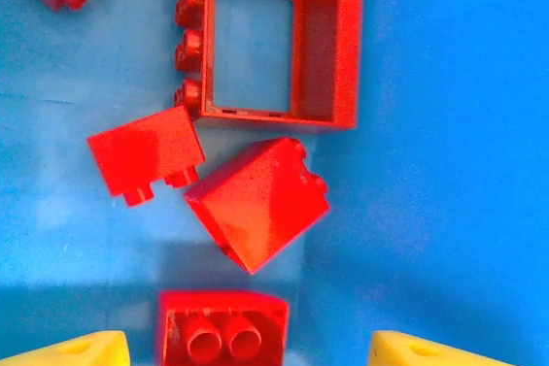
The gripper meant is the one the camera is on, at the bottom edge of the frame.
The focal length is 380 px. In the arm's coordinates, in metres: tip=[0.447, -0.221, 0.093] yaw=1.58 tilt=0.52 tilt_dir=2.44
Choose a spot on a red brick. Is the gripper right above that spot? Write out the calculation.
Red brick: at (222, 338)
Where the gripper would land: (199, 295)
Offset right in the picture ~ 0.007 m
Offset up in the picture ~ -0.015 m
Picture right, in the arm's axes = (cos(yaw), sin(yaw)) = (cos(1.58), sin(1.58)) = (-0.009, 1.000)
Picture up, in the arm's axes = (-sin(yaw), cos(yaw)) = (-1.000, -0.009)
Move = offset right * picture right + offset up * picture up = 0.007 * (-0.009, 1.000) + (-0.015) * (-1.000, -0.009) = (0.015, 0.007) m
New position = tip + move = (0.447, -0.221) + (0.015, 0.007) = (0.462, -0.214) m
Distance to move = sqrt(0.015**2 + 0.007**2) = 0.017 m
Lined up (within 0.02 m)? 0.017 < 0.02, so yes
